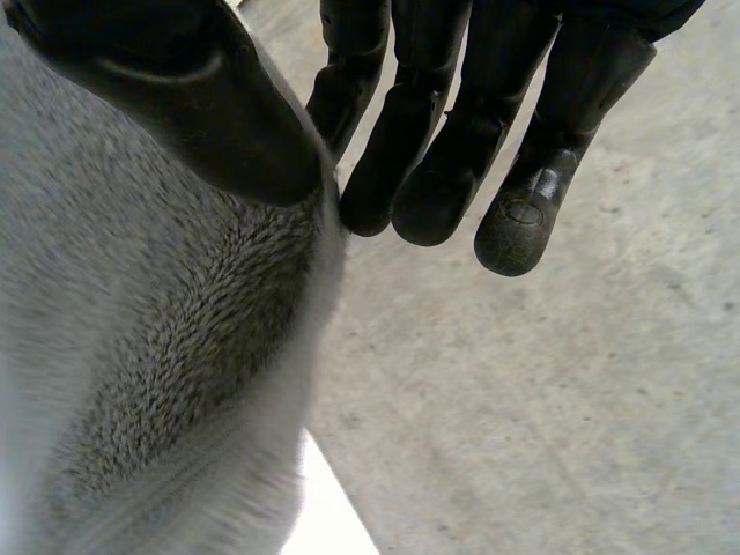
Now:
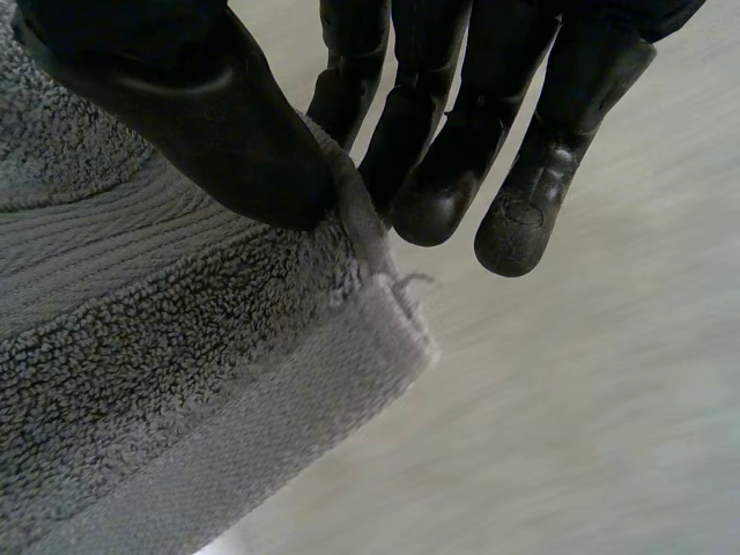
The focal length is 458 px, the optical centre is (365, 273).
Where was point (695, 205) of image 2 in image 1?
out of view
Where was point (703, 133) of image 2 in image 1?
out of view
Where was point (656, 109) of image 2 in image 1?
[696, 161]
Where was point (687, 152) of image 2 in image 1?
[733, 191]
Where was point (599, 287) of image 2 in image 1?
[676, 317]
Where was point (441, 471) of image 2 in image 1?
[568, 485]
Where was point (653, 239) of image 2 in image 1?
[717, 270]
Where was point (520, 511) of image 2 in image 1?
[645, 514]
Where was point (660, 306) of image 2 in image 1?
[737, 326]
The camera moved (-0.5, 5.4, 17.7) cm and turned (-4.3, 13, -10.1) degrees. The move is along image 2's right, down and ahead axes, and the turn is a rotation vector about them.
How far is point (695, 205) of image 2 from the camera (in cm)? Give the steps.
Match in image 1: out of view, so can't triangulate
Depth by eye ≈ 49.2 cm
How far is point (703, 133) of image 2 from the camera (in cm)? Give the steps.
Match in image 1: out of view, so can't triangulate
Depth by eye ≈ 49.8 cm
